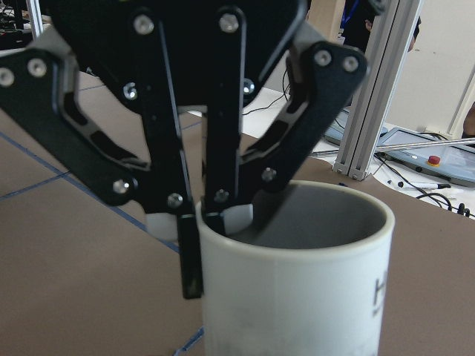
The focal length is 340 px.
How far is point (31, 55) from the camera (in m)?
0.100
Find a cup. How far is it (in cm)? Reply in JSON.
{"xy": [295, 282], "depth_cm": 10.3}
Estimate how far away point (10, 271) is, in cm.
42.5
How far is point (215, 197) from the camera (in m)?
0.125
